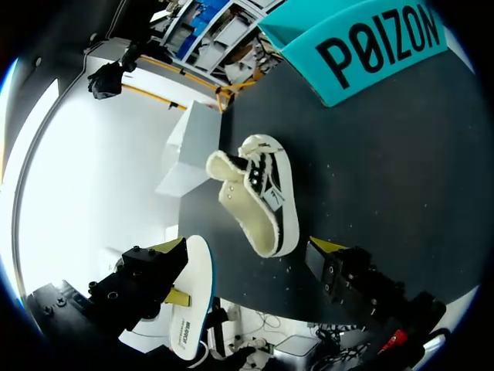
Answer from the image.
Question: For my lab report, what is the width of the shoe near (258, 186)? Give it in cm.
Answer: 12.6 cm

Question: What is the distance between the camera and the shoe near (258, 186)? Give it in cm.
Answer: 25.4 cm

